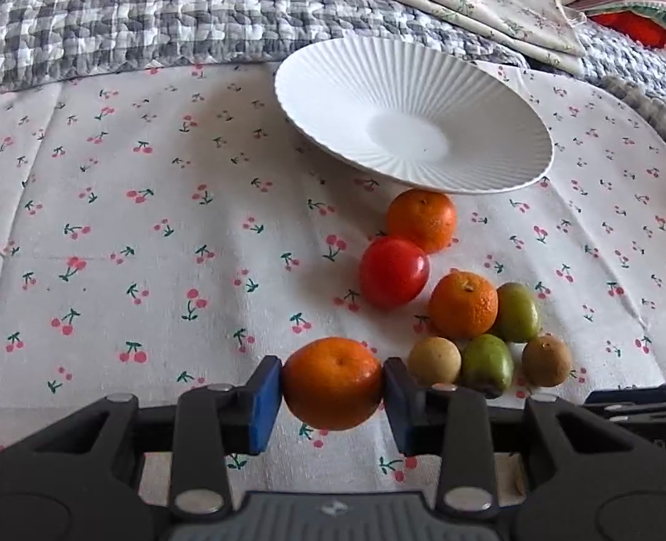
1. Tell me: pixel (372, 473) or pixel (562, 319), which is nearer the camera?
Pixel (372, 473).
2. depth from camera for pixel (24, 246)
231 mm.
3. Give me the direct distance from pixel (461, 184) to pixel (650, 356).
177 mm.
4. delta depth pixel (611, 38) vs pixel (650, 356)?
301 mm.
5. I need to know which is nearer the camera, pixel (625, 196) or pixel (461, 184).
Pixel (461, 184).
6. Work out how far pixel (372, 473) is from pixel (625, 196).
340 mm.
